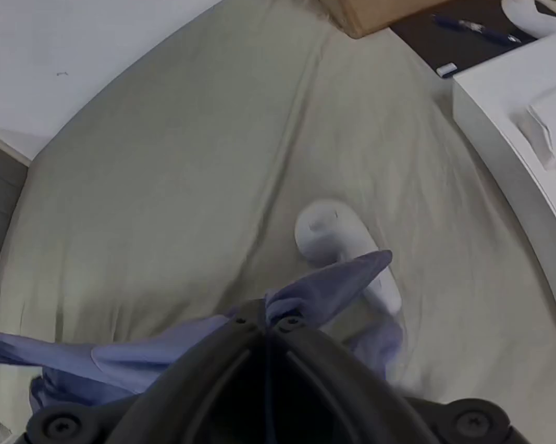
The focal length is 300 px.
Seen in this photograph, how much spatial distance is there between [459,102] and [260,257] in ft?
0.880

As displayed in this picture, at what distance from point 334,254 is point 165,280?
0.230 meters

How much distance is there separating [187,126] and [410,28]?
0.421 m

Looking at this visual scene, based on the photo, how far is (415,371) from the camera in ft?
0.722

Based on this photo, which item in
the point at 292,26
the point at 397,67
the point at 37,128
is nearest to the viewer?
the point at 397,67

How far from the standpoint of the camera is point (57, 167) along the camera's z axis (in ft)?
2.708

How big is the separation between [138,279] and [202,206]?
0.148 metres

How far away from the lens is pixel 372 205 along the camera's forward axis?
0.296 m

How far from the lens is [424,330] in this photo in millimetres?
231

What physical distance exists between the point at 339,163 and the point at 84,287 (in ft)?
1.579

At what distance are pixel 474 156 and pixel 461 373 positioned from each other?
0.206 meters

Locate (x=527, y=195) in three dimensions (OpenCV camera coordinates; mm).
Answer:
(203, -13, 187)

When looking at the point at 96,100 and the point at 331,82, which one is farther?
the point at 96,100

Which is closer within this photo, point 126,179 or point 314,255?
point 314,255

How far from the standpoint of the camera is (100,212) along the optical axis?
53.4 cm

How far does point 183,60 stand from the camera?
0.662 meters

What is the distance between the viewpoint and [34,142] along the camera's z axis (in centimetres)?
109.2

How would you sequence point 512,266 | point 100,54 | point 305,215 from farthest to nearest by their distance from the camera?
point 100,54 → point 305,215 → point 512,266

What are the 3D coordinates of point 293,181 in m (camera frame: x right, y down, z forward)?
(0.018, -0.048, 0.350)

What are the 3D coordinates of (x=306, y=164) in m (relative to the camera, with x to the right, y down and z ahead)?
(0.035, -0.069, 0.351)

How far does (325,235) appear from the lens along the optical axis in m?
0.276

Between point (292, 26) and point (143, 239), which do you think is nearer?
point (143, 239)

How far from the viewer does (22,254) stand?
2.325ft
